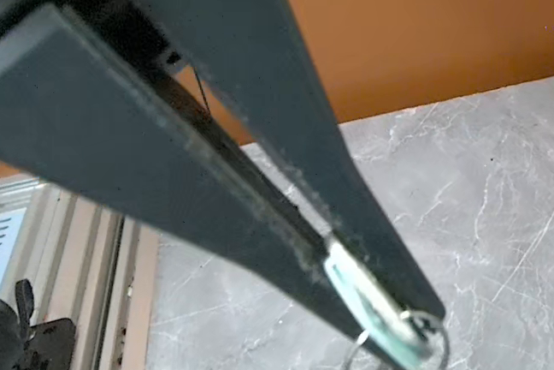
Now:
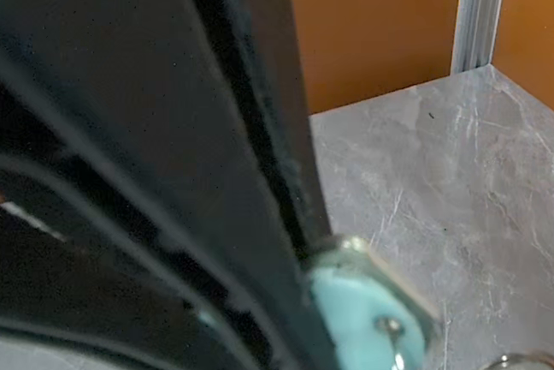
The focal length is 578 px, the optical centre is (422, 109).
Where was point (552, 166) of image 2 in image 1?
out of view
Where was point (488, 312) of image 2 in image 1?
out of view
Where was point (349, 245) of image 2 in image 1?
moved
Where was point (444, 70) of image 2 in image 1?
out of view
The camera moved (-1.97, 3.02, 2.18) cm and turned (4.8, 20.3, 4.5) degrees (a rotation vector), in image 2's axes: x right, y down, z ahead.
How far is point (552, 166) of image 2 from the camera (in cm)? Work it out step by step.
In image 1: out of view, so can't triangulate
Estimated depth ≈ 66.5 cm
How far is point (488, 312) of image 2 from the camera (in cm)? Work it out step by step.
In image 1: out of view, so can't triangulate
Estimated depth ≈ 49.4 cm
